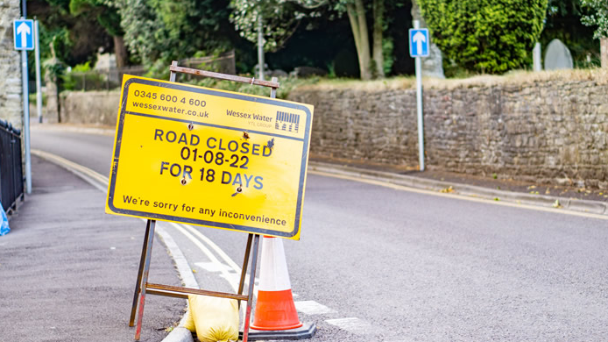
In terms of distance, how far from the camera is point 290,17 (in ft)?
94.7

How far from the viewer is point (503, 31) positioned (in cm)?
1809

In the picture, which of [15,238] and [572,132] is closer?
[15,238]

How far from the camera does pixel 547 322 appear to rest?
20.1ft

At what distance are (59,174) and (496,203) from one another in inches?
496

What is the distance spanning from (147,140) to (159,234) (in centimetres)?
557

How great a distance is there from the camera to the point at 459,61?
19308 mm

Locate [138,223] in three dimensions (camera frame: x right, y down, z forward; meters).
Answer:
(-2.56, 0.81, 12.69)

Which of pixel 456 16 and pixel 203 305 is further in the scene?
pixel 456 16

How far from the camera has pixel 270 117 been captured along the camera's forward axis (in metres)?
5.95

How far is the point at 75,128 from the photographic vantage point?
43.6 metres

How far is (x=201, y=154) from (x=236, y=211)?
49 centimetres

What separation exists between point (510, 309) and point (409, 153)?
1360cm

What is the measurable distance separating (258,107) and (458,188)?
1075 cm

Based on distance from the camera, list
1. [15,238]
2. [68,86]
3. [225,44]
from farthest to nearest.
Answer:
[68,86] → [225,44] → [15,238]

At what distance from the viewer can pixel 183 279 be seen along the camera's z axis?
796cm

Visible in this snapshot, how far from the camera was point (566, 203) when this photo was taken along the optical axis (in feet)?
42.7

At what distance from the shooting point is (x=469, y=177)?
17.5 m

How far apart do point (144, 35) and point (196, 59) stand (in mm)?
3769

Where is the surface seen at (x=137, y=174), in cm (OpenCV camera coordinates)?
(-120, 2, 590)

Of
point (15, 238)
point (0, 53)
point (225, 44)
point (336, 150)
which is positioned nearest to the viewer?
point (15, 238)

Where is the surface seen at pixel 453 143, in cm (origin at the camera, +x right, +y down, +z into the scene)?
(331, -61, 1825)

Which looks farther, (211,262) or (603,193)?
(603,193)
